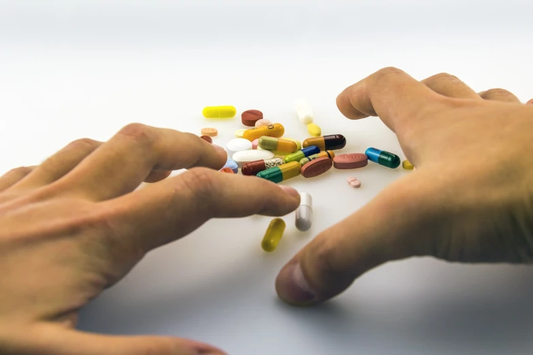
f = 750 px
(1) Any idea how wide the two-tone capsule at (326, 142) is?
Solution: Somewhere near 7 mm.
(2) I'd like the real length of the two-tone capsule at (326, 142), please.
Solution: Roughly 21 mm.
(3) Now determine: the white capsule at (304, 212) or the yellow capsule at (277, 144), which is farther from the camera?
Solution: The yellow capsule is the farther one.
(4) Determine the length of the yellow capsule at (277, 144).
Solution: I'd put the yellow capsule at (277, 144) at 18 mm.
(5) The two-tone capsule at (326, 142) from the white capsule at (304, 212), distance?
Solution: That's roughly 65 mm.
(6) The yellow capsule at (277, 144): how wide?
Solution: It's about 6 mm across.
(7) Hey, how wide's the white capsule at (304, 212)?
Solution: About 6 mm.
(8) Can I get the width of the capsule at (281, 172)?
Solution: My estimate is 7 mm.
